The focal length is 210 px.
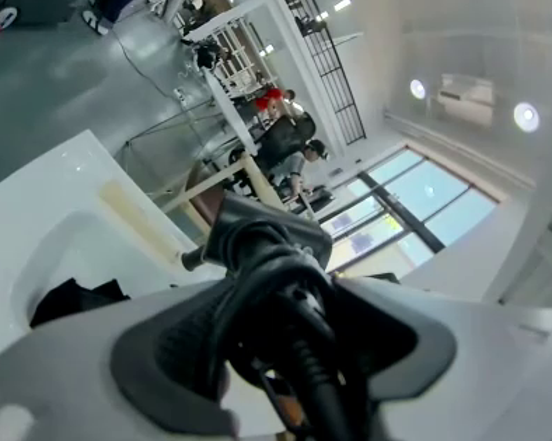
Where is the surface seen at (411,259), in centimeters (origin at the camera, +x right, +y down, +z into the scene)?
(277.9, 90.9, 402.2)

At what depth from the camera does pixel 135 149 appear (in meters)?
1.225

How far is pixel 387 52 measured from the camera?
14.362 ft

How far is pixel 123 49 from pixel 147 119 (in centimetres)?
87.8

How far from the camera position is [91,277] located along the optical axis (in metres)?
0.346

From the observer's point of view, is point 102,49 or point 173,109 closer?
point 102,49

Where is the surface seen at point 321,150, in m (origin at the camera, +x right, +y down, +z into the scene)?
(0.470, -0.708, 2.042)

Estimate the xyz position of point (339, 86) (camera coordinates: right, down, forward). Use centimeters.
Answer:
(192.9, -394.0, 529.0)

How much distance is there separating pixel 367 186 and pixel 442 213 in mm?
2150

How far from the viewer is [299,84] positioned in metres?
5.102

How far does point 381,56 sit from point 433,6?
2120 mm

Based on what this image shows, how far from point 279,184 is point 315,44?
200.41 inches

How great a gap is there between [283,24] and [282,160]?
4.672m

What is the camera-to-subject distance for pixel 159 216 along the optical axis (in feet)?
1.460

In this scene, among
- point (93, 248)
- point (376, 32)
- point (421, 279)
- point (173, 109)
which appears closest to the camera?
point (93, 248)

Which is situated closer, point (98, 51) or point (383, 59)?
point (98, 51)

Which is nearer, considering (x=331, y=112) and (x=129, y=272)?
(x=129, y=272)

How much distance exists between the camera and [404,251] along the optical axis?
421.0 cm

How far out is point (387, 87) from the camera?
209.28 inches

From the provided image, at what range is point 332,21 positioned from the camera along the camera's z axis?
13.094 feet

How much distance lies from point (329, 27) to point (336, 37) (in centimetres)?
34.2

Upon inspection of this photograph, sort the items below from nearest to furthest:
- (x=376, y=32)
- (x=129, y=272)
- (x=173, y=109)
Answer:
(x=129, y=272)
(x=173, y=109)
(x=376, y=32)

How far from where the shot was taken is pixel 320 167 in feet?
21.646
